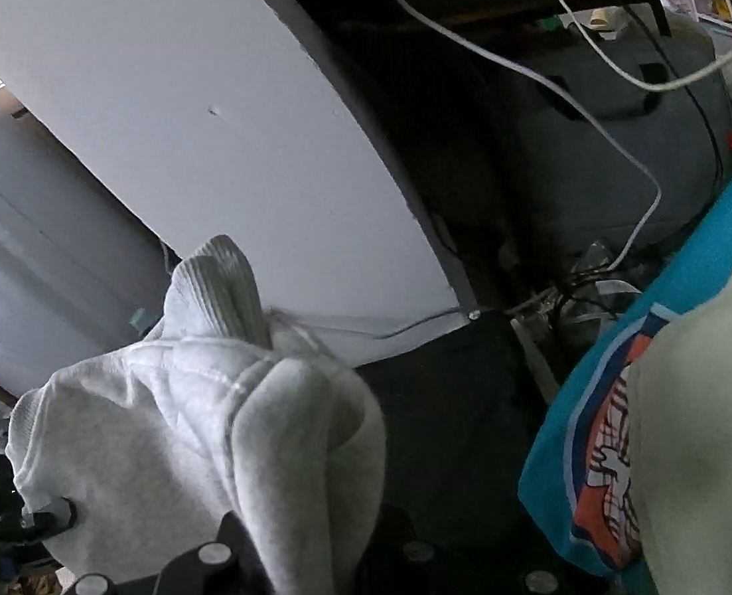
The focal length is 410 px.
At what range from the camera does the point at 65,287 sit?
573 millimetres

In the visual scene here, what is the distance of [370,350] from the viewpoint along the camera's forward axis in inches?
18.95

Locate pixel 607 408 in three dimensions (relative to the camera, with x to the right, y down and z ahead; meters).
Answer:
(0.139, 0.055, 0.197)

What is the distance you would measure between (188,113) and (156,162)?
58 mm

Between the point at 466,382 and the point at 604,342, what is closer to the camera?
the point at 604,342

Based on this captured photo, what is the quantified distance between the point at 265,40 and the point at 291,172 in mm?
121

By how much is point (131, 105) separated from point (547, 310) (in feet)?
1.709

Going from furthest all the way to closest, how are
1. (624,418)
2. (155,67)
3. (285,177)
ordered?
(285,177) → (155,67) → (624,418)

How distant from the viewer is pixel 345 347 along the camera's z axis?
0.476 meters

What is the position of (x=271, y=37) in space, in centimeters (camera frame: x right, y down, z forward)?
(-6.3, -20.3, 26.2)

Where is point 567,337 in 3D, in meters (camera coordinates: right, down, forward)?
(0.255, 0.040, 0.471)

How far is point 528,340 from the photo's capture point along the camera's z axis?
0.471 m

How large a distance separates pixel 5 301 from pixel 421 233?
0.689m

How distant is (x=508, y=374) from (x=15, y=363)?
0.894m

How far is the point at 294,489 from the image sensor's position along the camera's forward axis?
70 mm

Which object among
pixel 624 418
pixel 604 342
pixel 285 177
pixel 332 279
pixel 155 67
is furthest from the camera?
pixel 332 279

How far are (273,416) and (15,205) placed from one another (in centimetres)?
75.9

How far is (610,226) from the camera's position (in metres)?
0.478

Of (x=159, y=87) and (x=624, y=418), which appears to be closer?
(x=624, y=418)

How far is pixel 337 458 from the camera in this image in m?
0.083

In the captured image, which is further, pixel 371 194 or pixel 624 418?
pixel 371 194

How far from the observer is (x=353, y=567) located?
0.073 metres

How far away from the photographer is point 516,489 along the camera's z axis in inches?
12.12
